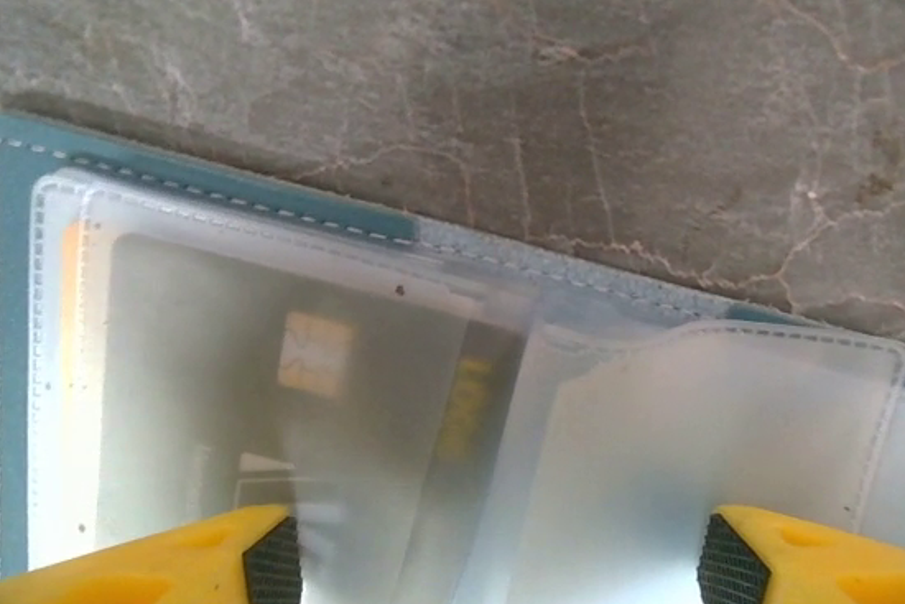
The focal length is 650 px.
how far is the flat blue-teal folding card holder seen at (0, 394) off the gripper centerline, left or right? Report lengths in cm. 7.3 centimetres left
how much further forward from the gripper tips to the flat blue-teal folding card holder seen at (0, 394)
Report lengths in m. 0.008 metres
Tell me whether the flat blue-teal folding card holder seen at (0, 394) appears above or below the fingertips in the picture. above
